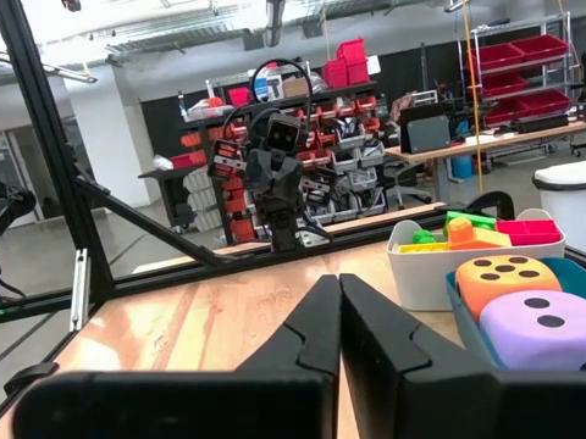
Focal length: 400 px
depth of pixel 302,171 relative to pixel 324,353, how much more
about 0.51 meters
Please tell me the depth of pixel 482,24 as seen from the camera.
about 4.93 meters
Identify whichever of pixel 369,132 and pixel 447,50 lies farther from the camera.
pixel 447,50
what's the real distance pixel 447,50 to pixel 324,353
about 5.71 meters
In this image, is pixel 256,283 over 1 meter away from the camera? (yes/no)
no
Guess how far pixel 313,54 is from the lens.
about 5.14 meters
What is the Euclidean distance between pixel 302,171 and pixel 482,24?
about 5.52 meters
